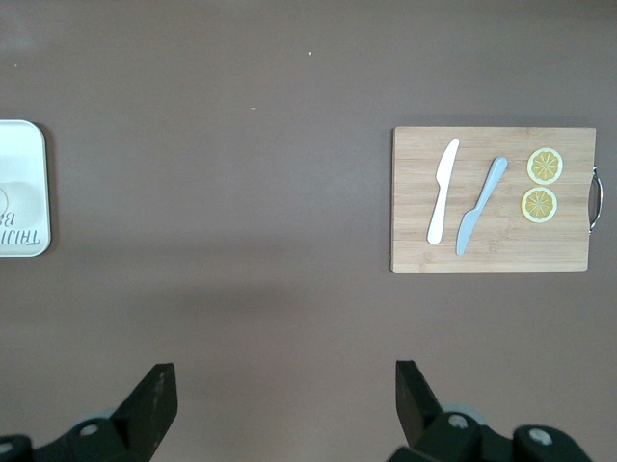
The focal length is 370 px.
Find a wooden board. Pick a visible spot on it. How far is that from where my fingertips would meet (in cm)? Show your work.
Where the fingertips would meet: at (286, 368), depth ≈ 16.4 cm
Wooden board: at (506, 243), depth ≈ 61.2 cm
Forward = object depth − fingertip depth = 61.2 − 16.4 = 44.8 cm
Right of the fingertips ≈ 33.4 cm
Down from the fingertips ≈ -4.2 cm
Distance = √(forward² + right² + down²) = √(44.8² + 33.4² + (-4.2)²) = 56.0 cm
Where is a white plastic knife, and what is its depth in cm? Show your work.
Position in the image: (444, 170)
Edges: (432, 244), (450, 141)
Size in the image = √((450 − 432)² + (244 − 141)²) = 105 px
Physical size ≈ 16.7 cm
Depth = focal length × physical size / size in the image = 370 × 16.7 / 105 = 58.8 cm
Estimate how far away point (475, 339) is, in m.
0.637
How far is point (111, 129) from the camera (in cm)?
60.2
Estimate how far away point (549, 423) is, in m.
0.651
